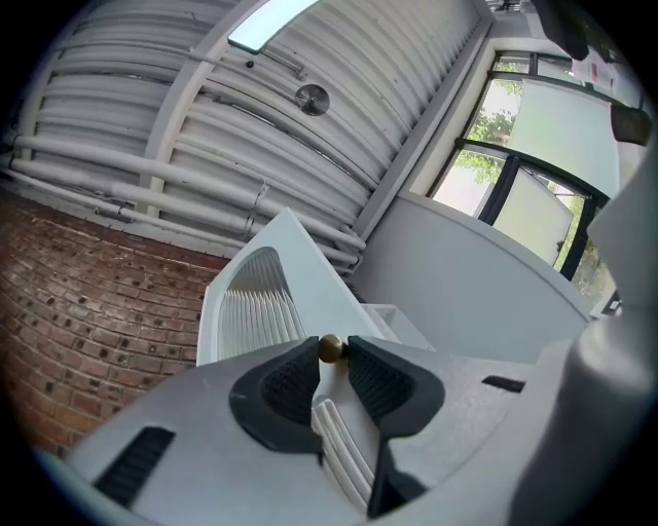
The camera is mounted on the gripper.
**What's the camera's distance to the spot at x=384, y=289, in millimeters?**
1409 millimeters

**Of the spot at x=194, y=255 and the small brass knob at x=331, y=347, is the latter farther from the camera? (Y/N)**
N

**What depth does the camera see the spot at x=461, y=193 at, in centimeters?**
127.4 centimeters

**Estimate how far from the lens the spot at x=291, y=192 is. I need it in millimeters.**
1259 millimeters

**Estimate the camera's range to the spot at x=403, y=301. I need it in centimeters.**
123.7 centimeters

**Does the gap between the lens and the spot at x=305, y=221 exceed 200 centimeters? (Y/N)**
N

